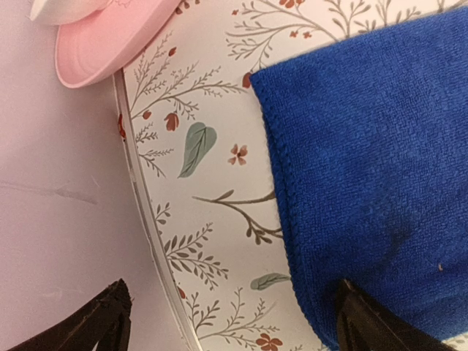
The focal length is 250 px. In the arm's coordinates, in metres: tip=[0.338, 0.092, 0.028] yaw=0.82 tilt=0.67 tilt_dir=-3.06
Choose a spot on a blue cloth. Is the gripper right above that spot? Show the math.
Blue cloth: at (366, 111)
Spot straight below the gripper: (259, 276)
Offset right in the picture ≈ 0.049 m
Offset up in the picture ≈ 0.075 m
Picture right, in the arm's axes = (cos(yaw), sin(yaw)) = (cos(0.82), sin(0.82)) = (0.682, 0.731)
Picture up, in the arm's axes = (-sin(yaw), cos(yaw)) = (-0.731, 0.682)
Move = offset right × picture right + offset up × picture up = 0.049 × (0.682, 0.731) + 0.075 × (-0.731, 0.682) = (-0.021, 0.087) m
Goal = tip + move = (0.338, 0.092) + (-0.021, 0.087) = (0.317, 0.179) m
Length of the move = √((-0.021)² + 0.087²) = 0.089 m
Lined up (within 0.02 m)? 0.089 ≥ 0.02, so no
